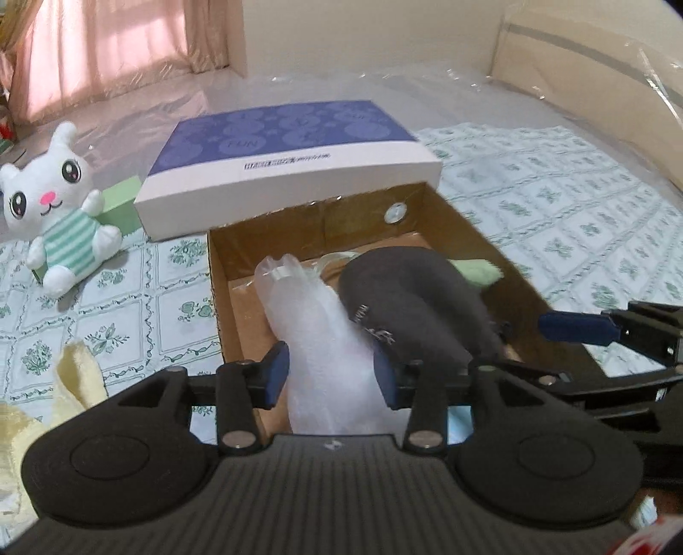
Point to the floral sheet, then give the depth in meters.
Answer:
[555,205], 0.383 meters

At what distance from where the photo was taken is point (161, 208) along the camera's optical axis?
1.008 ft

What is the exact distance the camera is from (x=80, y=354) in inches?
8.45

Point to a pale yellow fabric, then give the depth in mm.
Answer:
(72,376), 192 mm

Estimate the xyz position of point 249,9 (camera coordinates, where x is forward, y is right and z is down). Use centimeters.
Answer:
(77.3, -27.8, -88.1)

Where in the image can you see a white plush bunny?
(59, 205)

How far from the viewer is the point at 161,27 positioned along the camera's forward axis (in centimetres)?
113.9

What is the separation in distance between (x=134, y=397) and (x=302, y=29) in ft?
3.967

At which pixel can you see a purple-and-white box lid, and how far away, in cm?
(290, 167), 32.8 cm

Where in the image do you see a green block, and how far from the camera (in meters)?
(121, 205), 0.324 meters

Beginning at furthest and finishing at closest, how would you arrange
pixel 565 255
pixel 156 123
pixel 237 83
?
1. pixel 237 83
2. pixel 156 123
3. pixel 565 255

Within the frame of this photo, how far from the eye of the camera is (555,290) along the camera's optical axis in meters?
0.275

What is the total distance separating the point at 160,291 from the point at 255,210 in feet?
0.435

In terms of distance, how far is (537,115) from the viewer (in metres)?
0.790

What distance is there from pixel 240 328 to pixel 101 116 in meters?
1.318

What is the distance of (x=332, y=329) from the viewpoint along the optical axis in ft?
0.667

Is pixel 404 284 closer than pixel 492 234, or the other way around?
pixel 404 284

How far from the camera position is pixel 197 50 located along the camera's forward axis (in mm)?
1279

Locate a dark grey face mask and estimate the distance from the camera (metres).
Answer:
(410, 299), 0.200 metres

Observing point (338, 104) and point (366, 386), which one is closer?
point (366, 386)

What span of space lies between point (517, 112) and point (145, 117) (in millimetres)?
1115

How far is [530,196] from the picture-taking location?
39.7cm

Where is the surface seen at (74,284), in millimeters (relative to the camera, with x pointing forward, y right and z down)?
(266, -285, 15)
